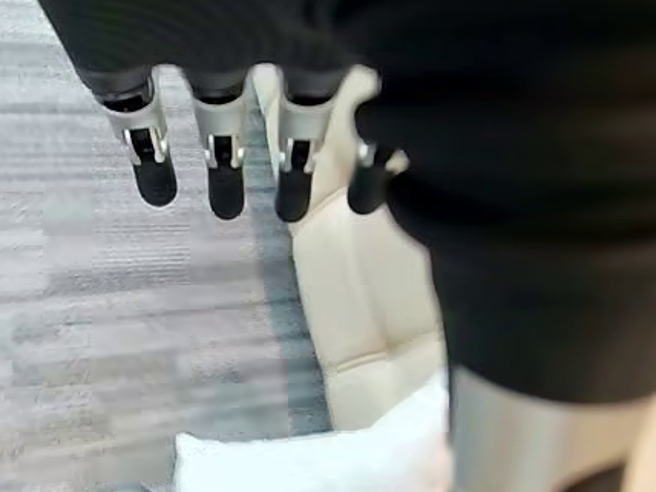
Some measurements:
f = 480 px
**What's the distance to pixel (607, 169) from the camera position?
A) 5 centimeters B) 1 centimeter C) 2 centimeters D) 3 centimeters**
A) 5 centimeters

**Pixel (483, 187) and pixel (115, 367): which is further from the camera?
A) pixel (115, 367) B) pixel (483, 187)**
A) pixel (115, 367)

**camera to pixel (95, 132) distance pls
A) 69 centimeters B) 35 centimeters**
A) 69 centimeters

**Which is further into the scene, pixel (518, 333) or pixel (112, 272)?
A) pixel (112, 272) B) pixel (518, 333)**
A) pixel (112, 272)

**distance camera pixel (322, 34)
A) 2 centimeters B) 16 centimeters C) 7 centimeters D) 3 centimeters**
C) 7 centimeters

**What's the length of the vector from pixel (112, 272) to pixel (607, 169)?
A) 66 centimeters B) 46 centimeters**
A) 66 centimeters

